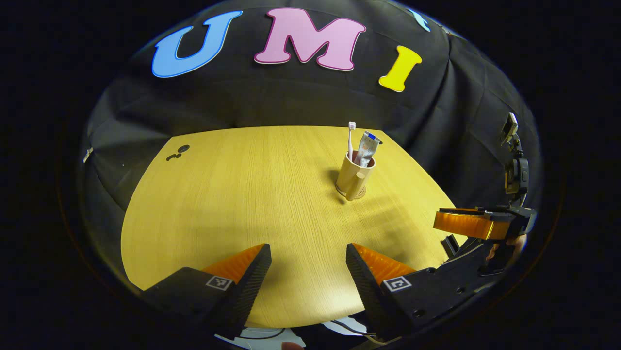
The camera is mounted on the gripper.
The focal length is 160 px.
Prompt: Which of the wooden desktop at (233, 204) or the point at (421, 88) is the shorter distance from the camera?
A: the wooden desktop at (233, 204) B: the point at (421, 88)
Response: A

Prompt: What's the distance to the toothbrush at (350, 141) from the camera position?
A: 0.206 m B: 0.364 m
Response: B

Prompt: Tell me the distance from the viewpoint to the point at (260, 97).
A: 0.061 m B: 0.121 m C: 0.476 m D: 0.240 m
Response: C

Prompt: Along the viewing direction, how far away is the point at (384, 92)?
A: 0.241 m B: 0.163 m C: 0.530 m D: 0.358 m
Response: C

